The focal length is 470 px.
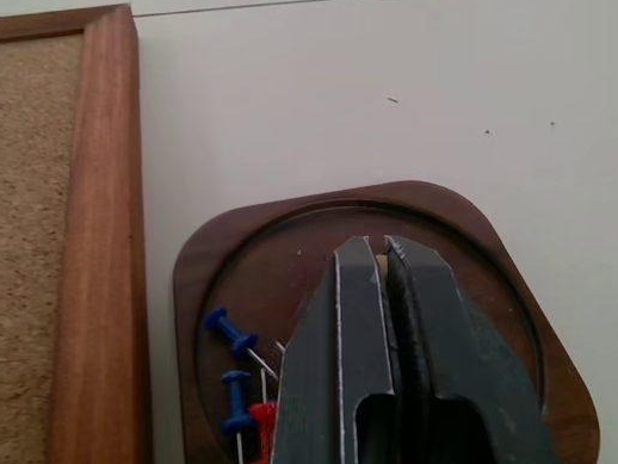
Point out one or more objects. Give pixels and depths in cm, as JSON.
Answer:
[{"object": "dark-brown rounded-square tray", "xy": [499, 260], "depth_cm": 13.4}]

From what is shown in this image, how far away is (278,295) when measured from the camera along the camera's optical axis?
12.5 cm

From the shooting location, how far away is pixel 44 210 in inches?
5.36

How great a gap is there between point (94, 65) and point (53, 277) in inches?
3.72

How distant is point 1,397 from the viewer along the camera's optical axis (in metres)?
0.105

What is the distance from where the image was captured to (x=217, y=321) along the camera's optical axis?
0.118 meters

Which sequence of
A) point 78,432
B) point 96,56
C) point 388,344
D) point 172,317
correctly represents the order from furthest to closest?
point 96,56
point 172,317
point 78,432
point 388,344

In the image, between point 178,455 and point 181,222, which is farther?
point 181,222

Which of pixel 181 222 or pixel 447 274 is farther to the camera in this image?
pixel 181 222

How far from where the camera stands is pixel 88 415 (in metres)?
0.101

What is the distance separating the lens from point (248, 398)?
0.355 ft

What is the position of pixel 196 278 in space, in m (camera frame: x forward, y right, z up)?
(0.126, -0.030, -0.012)

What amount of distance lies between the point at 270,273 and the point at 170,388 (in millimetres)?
39

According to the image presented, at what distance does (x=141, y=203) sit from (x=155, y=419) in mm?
68

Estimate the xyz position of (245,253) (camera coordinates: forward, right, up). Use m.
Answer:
(0.132, -0.018, -0.006)

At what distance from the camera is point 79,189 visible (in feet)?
0.458

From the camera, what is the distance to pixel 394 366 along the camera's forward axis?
6.5 centimetres

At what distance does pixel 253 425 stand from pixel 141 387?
0.092 feet
